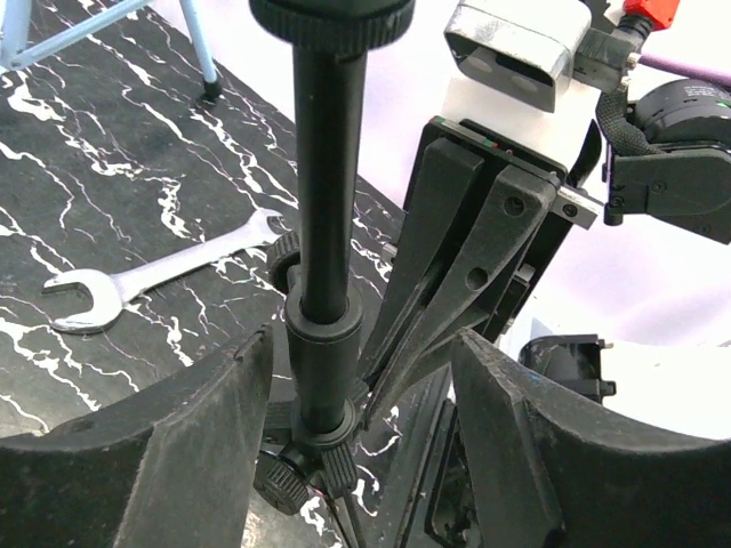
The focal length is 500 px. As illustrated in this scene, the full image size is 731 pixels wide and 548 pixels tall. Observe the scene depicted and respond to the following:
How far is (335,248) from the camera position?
9.9 centimetres

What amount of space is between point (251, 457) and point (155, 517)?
5.6 centimetres

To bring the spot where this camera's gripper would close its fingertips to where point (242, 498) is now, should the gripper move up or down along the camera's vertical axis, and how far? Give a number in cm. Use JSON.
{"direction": "down", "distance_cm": 3.3}

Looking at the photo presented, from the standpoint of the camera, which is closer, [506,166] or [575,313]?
[506,166]

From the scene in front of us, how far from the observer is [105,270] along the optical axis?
359mm

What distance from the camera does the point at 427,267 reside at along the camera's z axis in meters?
0.21

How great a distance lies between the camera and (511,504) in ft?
0.28

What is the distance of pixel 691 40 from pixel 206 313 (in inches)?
19.93

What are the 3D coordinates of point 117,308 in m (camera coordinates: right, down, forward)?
(-0.172, 0.024, 0.342)

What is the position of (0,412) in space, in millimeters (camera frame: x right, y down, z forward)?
(-206, 78, 275)

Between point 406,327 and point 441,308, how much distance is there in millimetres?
17

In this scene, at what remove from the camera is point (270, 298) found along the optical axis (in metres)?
0.43

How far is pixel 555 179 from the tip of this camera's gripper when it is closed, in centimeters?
10.1

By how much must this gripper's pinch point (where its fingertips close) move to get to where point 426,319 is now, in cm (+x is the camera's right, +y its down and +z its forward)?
(2.7, 0.0, 5.7)

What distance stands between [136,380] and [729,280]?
0.65 m

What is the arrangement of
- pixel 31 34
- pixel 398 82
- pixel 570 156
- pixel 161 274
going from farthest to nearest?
pixel 398 82 > pixel 31 34 > pixel 161 274 > pixel 570 156

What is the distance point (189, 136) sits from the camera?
0.49 m

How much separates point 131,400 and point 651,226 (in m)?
0.63

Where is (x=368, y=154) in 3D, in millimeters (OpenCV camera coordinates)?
(4, -152, 631)

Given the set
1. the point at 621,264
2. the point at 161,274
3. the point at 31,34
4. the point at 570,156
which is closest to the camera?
the point at 570,156

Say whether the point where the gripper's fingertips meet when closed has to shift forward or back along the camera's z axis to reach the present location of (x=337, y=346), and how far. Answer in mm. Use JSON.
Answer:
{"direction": "back", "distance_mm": 31}

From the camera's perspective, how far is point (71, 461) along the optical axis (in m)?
0.05

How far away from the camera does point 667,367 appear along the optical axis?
0.34 m

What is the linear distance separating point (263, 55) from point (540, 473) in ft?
2.04

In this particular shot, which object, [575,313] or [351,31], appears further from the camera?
[575,313]

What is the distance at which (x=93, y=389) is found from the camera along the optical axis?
309 millimetres

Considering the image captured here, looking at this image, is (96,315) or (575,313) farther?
(575,313)
